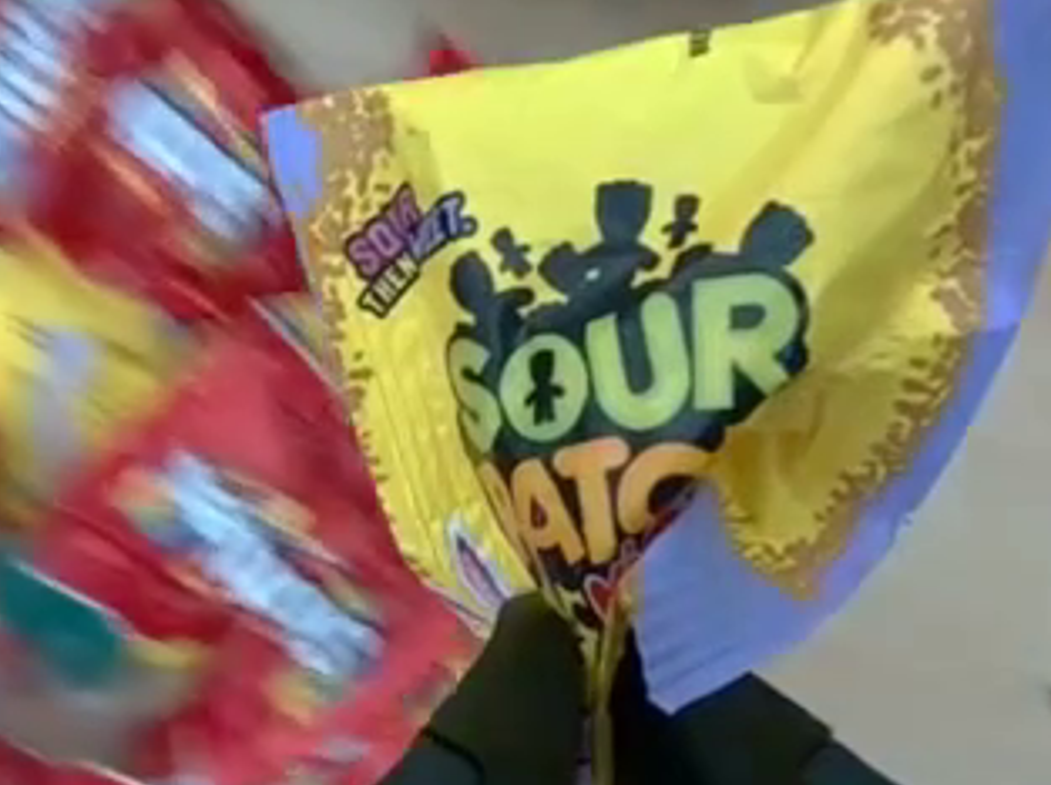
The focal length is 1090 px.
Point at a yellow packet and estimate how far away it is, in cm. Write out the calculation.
Pixel: (673, 249)
Endpoints: (703, 31), (830, 611)
Size in pixels = √((830 − 703)² + (611 − 31)²) = 594 px
Actual size ≈ 4.5 cm
Depth = focal length × actual size / size in pixels = 1090 × 4.5 / 594 = 8.3 cm
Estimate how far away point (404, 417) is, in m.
0.098
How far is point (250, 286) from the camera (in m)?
0.226
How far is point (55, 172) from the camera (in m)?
0.234
